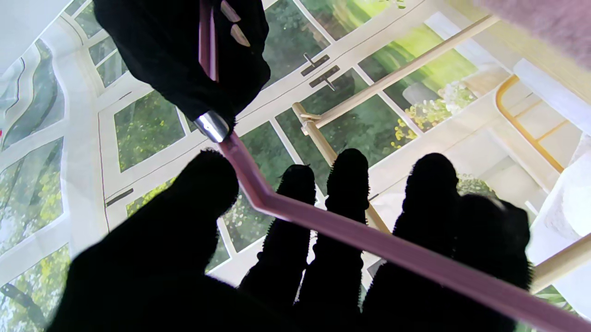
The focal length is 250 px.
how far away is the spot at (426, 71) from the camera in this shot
About 50.6 cm from the camera.
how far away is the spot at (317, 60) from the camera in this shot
About 56.2 cm from the camera.
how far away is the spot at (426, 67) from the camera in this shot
About 50.8 cm from the camera.
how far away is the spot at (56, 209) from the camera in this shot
About 56.2 cm from the camera.
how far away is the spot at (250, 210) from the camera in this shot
About 45.5 cm from the camera.
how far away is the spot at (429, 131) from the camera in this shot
About 46.4 cm from the camera.
